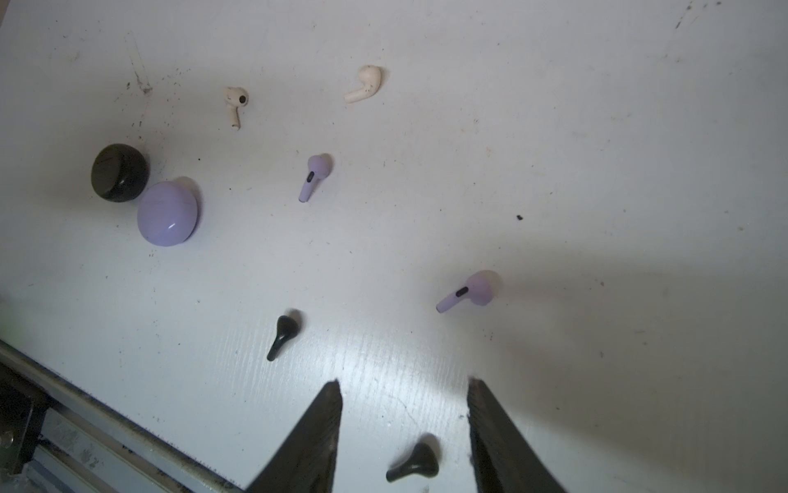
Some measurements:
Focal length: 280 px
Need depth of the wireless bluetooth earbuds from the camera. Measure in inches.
8.0 in
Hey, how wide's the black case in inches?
1.9 in
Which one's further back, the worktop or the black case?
the black case
